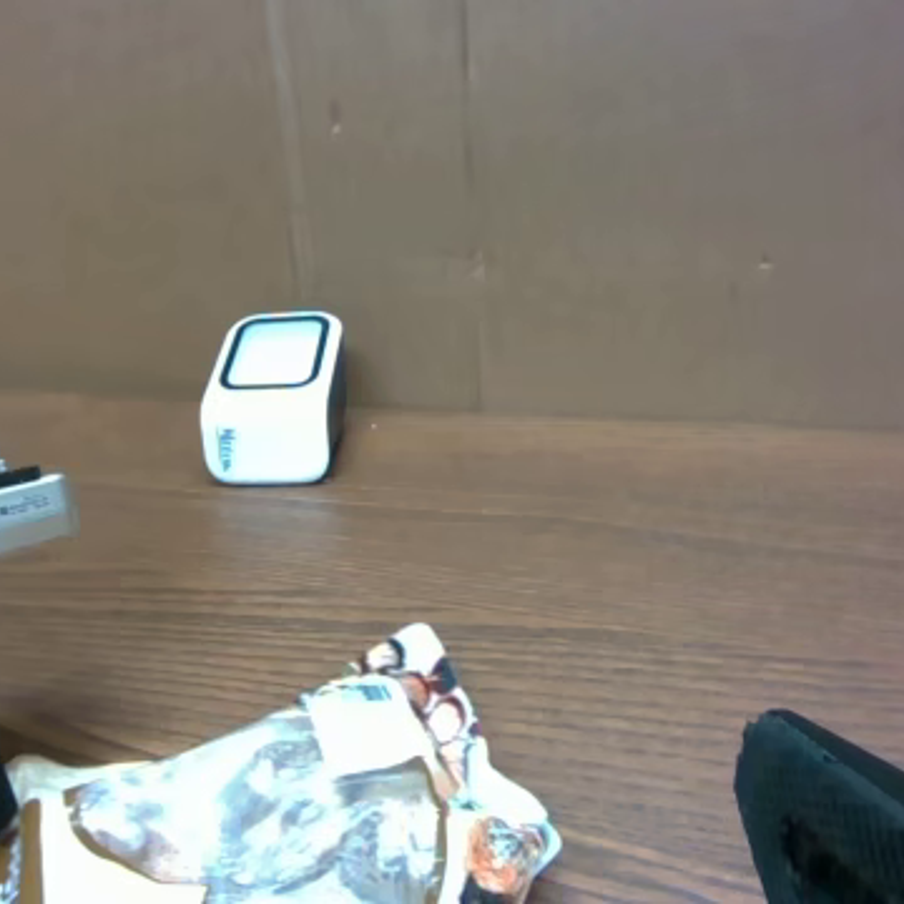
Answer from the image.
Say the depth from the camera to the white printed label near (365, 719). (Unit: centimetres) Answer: 31.3 cm.
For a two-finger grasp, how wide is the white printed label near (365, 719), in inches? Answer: 1.5 in.
